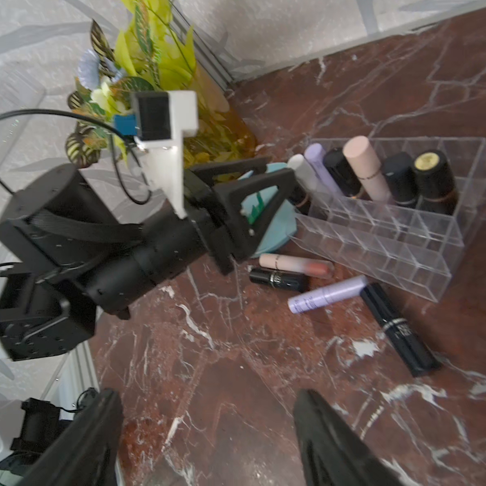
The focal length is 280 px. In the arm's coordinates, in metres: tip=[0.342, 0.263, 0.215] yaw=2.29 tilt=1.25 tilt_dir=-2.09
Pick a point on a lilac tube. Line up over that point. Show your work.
Lilac tube: pixel (325, 296)
Going straight down, the gripper lands at: (396, 440)
Error right in the image: about -0.018 m
Error up in the image: about 0.116 m
Image right, in the arm's axes = (cos(yaw), sin(yaw)) = (cos(2.29), sin(2.29)) = (-0.659, 0.752)
Image up, in the arm's axes = (-sin(yaw), cos(yaw)) = (-0.752, -0.659)
Move = error right * image right + error up * image up = -0.018 * (-0.659, 0.752) + 0.116 * (-0.752, -0.659) = (-0.075, -0.090) m
New position = tip + move = (0.342, 0.263) + (-0.075, -0.090) = (0.267, 0.173) m
Length of the move = sqrt((-0.075)^2 + (-0.090)^2) = 0.117 m
Lined up already (within 0.02 m)? 0.117 >= 0.02, so no
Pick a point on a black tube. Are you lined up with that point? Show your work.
Black tube: pixel (413, 350)
Going straight down, the gripper lands at: (396, 440)
Error right in the image: about 0.036 m
Error up in the image: about 0.052 m
Image right, in the arm's axes = (cos(yaw), sin(yaw)) = (cos(2.29), sin(2.29)) = (-0.659, 0.752)
Image up, in the arm's axes = (-sin(yaw), cos(yaw)) = (-0.752, -0.659)
Move = error right * image right + error up * image up = 0.036 * (-0.659, 0.752) + 0.052 * (-0.752, -0.659) = (-0.063, -0.007) m
New position = tip + move = (0.342, 0.263) + (-0.063, -0.007) = (0.279, 0.256) m
Length of the move = sqrt((-0.063)^2 + (-0.007)^2) = 0.063 m
Lined up (within 0.02 m)? 0.063 >= 0.02, so no
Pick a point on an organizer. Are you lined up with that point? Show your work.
Organizer: pixel (385, 255)
Going straight down, the gripper lands at: (396, 440)
Error right in the image: about 0.044 m, after correcting for the viewing angle (in raw pixels, the point is left of the landing spot)
Error up in the image: about 0.138 m
Image right, in the arm's axes = (cos(yaw), sin(yaw)) = (cos(2.29), sin(2.29)) = (-0.659, 0.752)
Image up, in the arm's axes = (-sin(yaw), cos(yaw)) = (-0.752, -0.659)
Move = error right * image right + error up * image up = 0.044 * (-0.659, 0.752) + 0.138 * (-0.752, -0.659) = (-0.133, -0.058) m
New position = tip + move = (0.342, 0.263) + (-0.133, -0.058) = (0.209, 0.205) m
Length of the move = sqrt((-0.133)^2 + (-0.058)^2) = 0.145 m
Lined up (within 0.02 m)? 0.145 >= 0.02, so no
